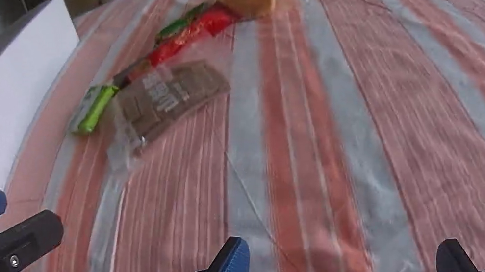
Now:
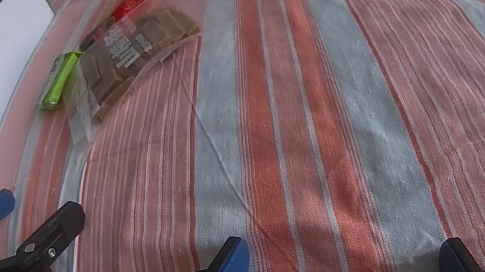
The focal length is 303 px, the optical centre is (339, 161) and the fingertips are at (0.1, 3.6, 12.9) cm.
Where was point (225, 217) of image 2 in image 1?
[253, 242]
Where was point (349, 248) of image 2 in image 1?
[349, 269]
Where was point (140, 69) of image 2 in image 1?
[178, 114]
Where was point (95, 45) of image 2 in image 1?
[133, 85]
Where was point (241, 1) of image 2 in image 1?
[263, 63]
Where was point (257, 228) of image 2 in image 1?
[279, 251]
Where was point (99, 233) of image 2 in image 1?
[138, 248]
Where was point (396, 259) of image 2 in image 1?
out of view
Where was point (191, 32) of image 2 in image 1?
[223, 88]
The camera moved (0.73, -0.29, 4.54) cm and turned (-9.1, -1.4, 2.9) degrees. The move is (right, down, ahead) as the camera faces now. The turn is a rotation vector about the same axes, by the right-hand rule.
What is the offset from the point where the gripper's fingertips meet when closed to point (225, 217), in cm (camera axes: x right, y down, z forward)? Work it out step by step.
In image 1: (253, 242)
Lens distortion: small
Without the rotation = (253, 242) rotated by (9.1, 1.4, -2.9) degrees = (266, 196)
Shift in x = 266 - 225 = 41 px
Pixels from centre = 266 - 339 = -73 px
Depth = (focal length · move right - pixels from centre · move ahead) / shift = (303 · 0.73 - (-73) · 4.54) / 41 = (221.19 - (-331.42)) / 41 = 552.61 / 41 = 13.5 cm
Right of the camera ≈ -5.4 cm
Down from the camera ≈ 2.7 cm
From the fingertips = (right, down, depth) - fingertips = (-5.4, 2.7, 13.5) - (0.1, 3.6, 12.9) = (-5.5, -0.9, 0.6) cm
If I closed now, would that point be between the fingertips? no
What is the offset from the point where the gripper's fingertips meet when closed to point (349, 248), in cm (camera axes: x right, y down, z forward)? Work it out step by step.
In image 1: (349, 269)
Lens distortion: too large to triangulate
Depth by eye ≈ 12.2 cm
Right of the camera = (x - centre x) · depth / focal length = (349 - 339) · 12.2 / 303 = 0.4 cm
Down from the camera = (y - centre y) · depth / focal length = (248 - 161) · 12.2 / 303 = 3.5 cm
From the fingertips = (right, down, depth) - fingertips = (0.4, 3.5, 12.2) - (0.1, 3.6, 12.9) = (0.3, -0.1, -0.7) cm
If I closed now, would that point be between the fingertips? yes
